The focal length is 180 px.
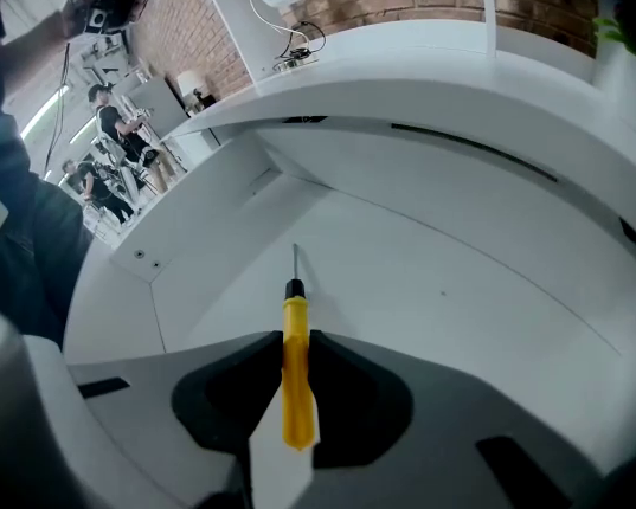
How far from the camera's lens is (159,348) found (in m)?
0.152

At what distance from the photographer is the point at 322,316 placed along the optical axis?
146 mm

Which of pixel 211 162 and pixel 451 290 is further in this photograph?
pixel 211 162

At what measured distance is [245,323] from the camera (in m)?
0.160

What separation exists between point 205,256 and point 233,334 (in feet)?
0.417

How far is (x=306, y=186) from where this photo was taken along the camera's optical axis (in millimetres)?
242

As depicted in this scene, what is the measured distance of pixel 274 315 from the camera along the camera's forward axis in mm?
157

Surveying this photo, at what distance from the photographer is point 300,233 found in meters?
0.199

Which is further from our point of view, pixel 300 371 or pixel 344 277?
pixel 344 277

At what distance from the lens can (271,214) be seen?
229 mm

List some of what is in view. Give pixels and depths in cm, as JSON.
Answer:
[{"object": "drawer", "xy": [431, 271], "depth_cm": 13.9}, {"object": "screwdriver", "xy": [297, 378], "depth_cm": 9.8}]

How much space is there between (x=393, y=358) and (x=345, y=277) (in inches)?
3.55

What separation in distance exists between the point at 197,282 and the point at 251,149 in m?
0.222

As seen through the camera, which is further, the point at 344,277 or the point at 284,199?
the point at 284,199

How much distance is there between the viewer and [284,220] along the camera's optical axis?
0.712 feet

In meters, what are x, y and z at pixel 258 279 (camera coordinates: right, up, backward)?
(-0.063, -0.027, -0.182)

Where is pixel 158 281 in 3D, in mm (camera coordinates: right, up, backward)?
(-256, -46, -223)

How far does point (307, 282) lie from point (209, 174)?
220 mm
